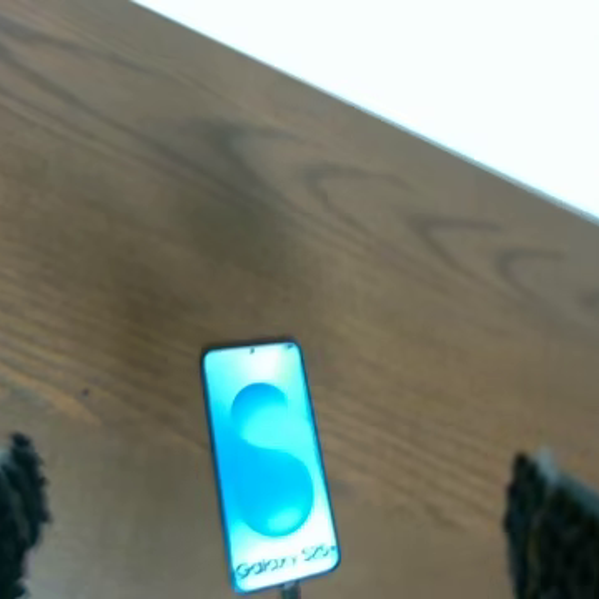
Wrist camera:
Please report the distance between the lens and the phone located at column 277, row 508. 35.7 cm.
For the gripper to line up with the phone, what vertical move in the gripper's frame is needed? Down 20.9 cm.
